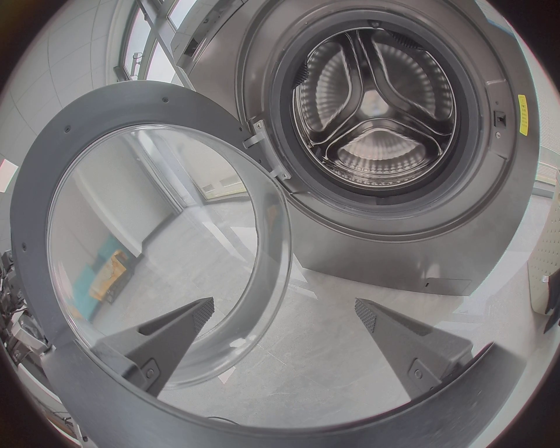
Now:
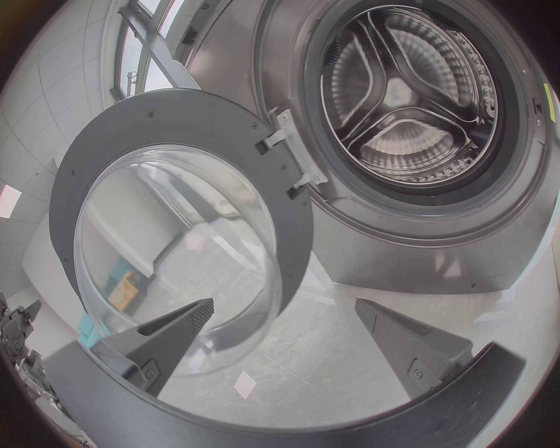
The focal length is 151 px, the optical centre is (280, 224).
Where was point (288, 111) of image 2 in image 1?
[261, 121]
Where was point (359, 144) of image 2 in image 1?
[336, 147]
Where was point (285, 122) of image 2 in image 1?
[259, 129]
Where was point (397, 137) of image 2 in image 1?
[372, 144]
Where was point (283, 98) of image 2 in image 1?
[259, 110]
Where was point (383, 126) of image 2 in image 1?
[358, 133]
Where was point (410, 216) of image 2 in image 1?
[359, 212]
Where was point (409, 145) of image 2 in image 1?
[381, 152]
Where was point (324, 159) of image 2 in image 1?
[288, 161]
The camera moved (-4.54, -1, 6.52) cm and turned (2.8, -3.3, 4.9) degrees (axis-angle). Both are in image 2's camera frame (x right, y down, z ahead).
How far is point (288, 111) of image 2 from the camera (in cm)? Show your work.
Match in image 1: (261, 121)
Lens distortion: too large to triangulate
Depth by eye ≈ 18.6 cm
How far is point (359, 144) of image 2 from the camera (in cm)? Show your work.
Match in image 1: (336, 147)
Lens distortion: too large to triangulate
Depth by eye ≈ 40.3 cm
